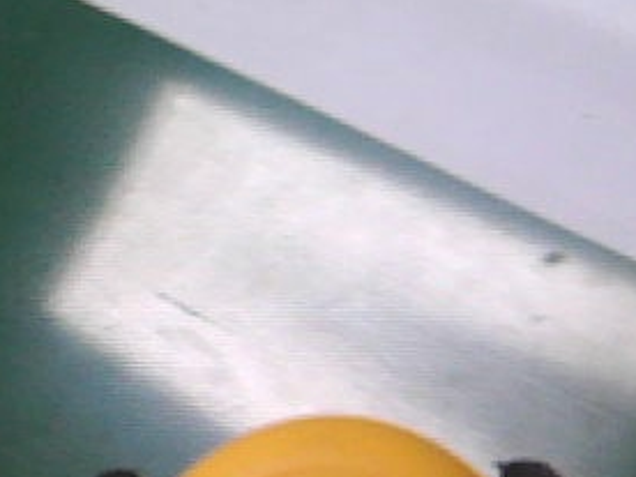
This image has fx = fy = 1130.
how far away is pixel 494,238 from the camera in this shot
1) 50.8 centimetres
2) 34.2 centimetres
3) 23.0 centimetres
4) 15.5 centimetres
3
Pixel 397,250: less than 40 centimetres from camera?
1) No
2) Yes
2
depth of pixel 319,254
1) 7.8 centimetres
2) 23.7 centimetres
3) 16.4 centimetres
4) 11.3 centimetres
2
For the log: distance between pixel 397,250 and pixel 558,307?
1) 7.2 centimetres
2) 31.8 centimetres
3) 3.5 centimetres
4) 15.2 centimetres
3
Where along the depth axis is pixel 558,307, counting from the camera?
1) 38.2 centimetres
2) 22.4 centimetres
2
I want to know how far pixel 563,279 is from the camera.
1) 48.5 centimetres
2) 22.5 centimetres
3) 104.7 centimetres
2
